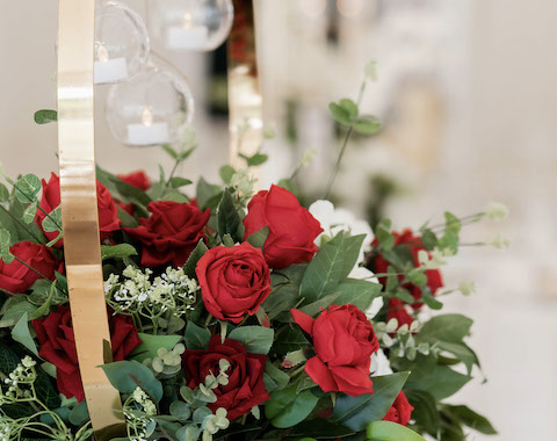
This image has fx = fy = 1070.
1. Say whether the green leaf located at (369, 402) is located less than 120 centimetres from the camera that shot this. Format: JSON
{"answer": true}
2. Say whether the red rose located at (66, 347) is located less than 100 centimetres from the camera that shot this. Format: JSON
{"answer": true}
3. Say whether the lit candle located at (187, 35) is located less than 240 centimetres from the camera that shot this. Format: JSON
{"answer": true}
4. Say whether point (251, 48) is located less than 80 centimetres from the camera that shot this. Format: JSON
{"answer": false}
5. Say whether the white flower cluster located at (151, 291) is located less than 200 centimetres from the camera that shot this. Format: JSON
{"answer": true}
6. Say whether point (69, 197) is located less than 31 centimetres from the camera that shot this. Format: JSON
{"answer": false}
